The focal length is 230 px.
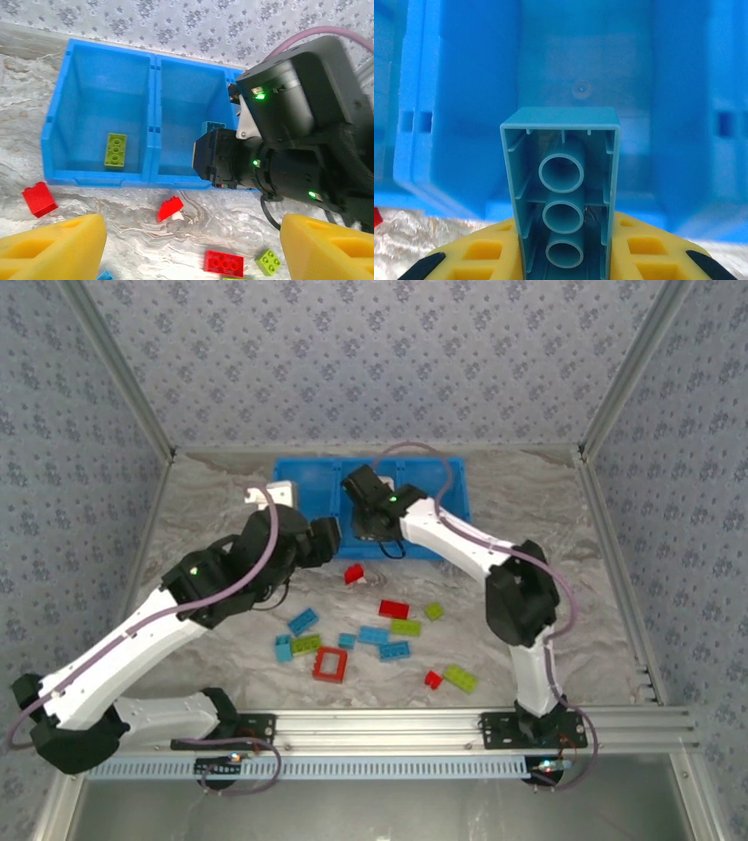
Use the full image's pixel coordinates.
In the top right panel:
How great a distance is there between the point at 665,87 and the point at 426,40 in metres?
0.15

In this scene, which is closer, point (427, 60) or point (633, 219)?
point (633, 219)

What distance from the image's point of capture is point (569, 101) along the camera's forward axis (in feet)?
0.71

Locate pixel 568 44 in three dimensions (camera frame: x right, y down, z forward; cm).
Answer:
(0.6, -9.3, 22.0)

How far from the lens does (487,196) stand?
171mm

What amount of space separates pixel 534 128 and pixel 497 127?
13.3 cm

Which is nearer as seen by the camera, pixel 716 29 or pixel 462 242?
pixel 462 242

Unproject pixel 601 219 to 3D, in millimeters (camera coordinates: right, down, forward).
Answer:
(15, 29, 83)

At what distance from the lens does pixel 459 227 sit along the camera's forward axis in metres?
0.23

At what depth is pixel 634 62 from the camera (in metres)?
0.21

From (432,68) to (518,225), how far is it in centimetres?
9.7

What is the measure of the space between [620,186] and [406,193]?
0.18 m

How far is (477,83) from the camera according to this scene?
155mm

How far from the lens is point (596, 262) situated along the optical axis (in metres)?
0.08

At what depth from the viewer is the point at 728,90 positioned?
94 mm

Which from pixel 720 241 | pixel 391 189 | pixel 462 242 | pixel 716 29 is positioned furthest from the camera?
pixel 391 189

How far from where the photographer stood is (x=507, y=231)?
0.08 metres

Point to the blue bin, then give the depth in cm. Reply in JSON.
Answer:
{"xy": [462, 87], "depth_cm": 13.9}
